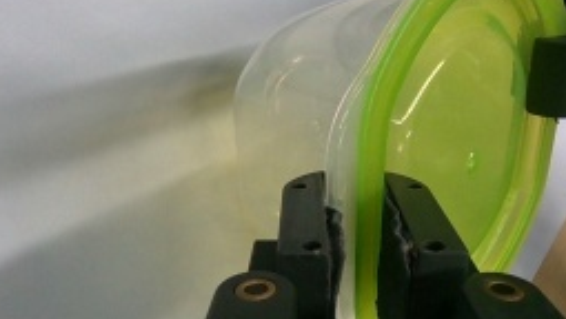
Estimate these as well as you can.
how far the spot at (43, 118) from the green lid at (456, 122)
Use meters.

Best guess: 0.122 m.

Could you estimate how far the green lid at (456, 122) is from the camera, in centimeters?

Close to 14.8 cm.

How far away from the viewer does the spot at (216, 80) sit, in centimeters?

About 18.5 cm from the camera.

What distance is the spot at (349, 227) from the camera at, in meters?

0.097 m or so.

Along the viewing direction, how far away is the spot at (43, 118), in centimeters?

14.2 cm.

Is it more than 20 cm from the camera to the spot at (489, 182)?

no

